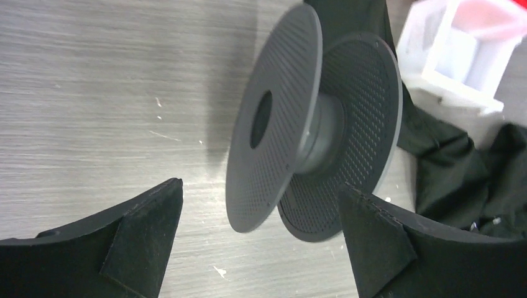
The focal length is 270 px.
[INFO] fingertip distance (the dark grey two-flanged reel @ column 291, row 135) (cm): 4.3
